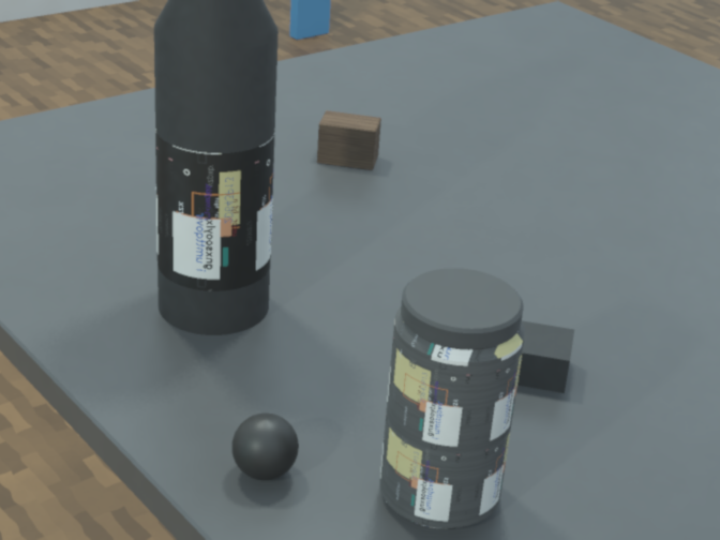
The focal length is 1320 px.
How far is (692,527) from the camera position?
864mm

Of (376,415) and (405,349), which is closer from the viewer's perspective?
(405,349)

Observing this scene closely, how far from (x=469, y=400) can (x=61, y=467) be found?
3.943ft

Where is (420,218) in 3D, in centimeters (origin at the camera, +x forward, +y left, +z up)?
(121.5, -5.6, 4.8)

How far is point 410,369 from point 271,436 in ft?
0.38

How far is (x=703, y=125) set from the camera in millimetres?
1445

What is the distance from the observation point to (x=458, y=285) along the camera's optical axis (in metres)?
0.81

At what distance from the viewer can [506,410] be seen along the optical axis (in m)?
0.81

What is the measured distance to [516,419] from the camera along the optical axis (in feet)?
3.13

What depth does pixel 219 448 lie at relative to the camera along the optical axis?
906 mm

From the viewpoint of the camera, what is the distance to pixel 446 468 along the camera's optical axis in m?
0.82

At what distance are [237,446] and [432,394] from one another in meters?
0.15

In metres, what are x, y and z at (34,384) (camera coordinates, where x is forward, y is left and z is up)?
(0.997, 0.243, -0.085)

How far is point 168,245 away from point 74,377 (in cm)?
12.0

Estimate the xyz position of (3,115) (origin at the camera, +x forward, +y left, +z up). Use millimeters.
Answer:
(2878, 769, 334)

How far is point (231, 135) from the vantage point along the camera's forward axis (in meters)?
0.94

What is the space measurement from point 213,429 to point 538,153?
22.23 inches

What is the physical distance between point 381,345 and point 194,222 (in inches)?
6.89

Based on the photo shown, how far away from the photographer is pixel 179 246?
0.99 meters
